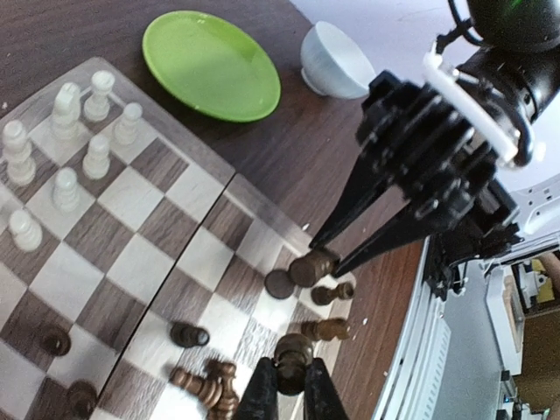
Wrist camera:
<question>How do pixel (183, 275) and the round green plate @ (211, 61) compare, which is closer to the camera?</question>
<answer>pixel (183, 275)</answer>
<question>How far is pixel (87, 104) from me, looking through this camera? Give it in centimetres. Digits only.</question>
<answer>14.2</answer>
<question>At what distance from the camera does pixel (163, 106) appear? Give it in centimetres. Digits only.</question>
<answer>21.7</answer>
